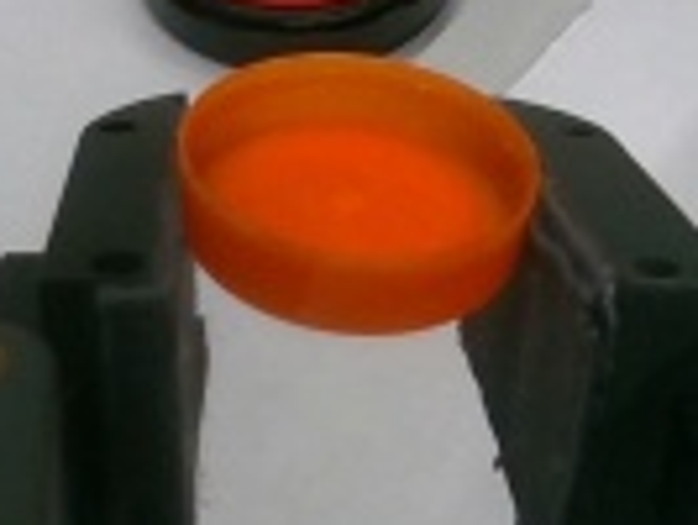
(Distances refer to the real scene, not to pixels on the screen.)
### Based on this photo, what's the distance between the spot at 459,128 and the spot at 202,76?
roughly 6.0 inches

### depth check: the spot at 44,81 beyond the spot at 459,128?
yes

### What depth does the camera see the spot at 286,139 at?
roughly 3.4 inches

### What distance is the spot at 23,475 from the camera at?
roughly 2.3 inches

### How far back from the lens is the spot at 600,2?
roughly 9.6 inches

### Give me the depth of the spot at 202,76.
roughly 9.1 inches

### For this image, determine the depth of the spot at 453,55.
roughly 9.3 inches

